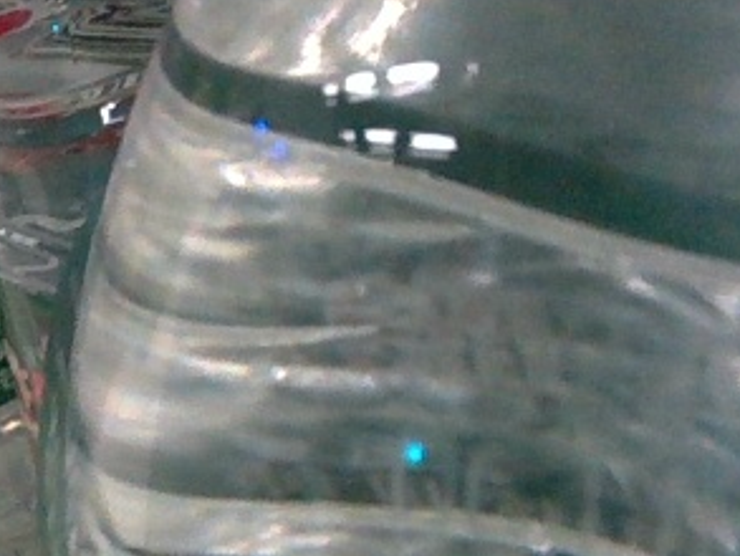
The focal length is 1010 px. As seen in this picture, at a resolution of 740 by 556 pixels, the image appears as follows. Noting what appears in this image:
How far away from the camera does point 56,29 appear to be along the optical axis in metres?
0.12

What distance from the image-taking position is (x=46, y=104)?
0.13 meters

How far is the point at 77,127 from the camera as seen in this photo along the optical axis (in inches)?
5.24

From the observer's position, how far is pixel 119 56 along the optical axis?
0.433 ft
